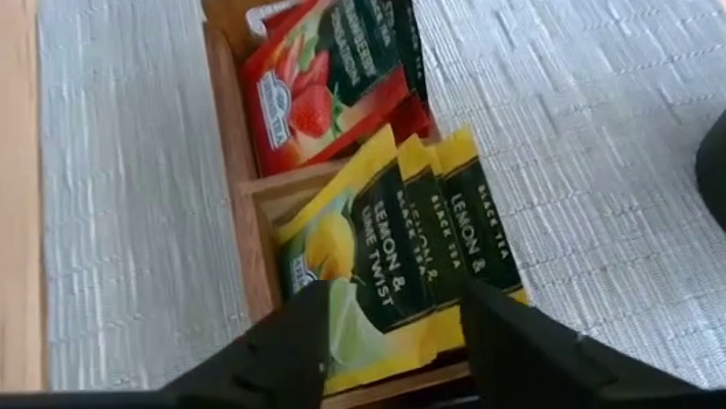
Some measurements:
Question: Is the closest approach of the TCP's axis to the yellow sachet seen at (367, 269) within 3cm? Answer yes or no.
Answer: Yes.

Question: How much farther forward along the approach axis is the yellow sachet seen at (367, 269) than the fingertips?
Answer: 1.3in.

